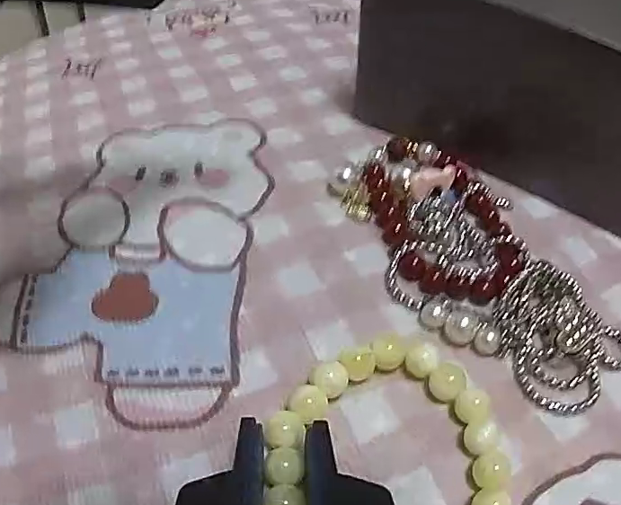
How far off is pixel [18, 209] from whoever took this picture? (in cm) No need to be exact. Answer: 19
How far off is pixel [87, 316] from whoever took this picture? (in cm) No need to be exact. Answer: 15
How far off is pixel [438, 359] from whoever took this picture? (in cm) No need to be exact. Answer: 14
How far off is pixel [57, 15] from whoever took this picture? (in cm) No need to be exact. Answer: 68
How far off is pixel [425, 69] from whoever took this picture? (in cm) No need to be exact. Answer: 19
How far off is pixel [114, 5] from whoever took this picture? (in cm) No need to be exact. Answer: 11
